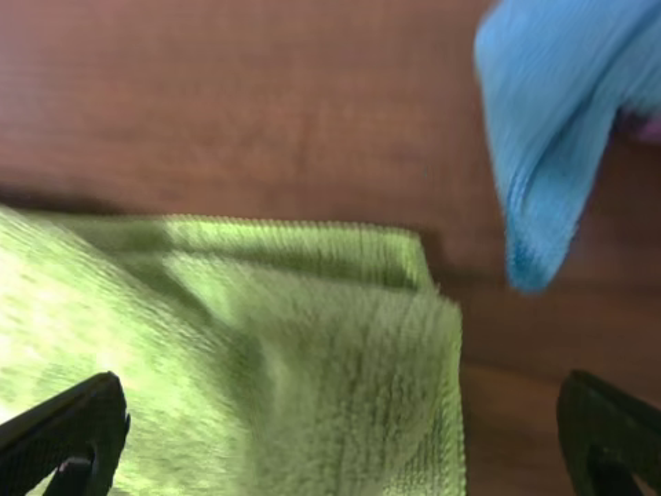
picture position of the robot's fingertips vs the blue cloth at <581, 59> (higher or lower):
lower
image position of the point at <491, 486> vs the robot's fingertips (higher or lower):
lower
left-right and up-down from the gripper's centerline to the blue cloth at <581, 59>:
71 mm to the right, 67 mm up
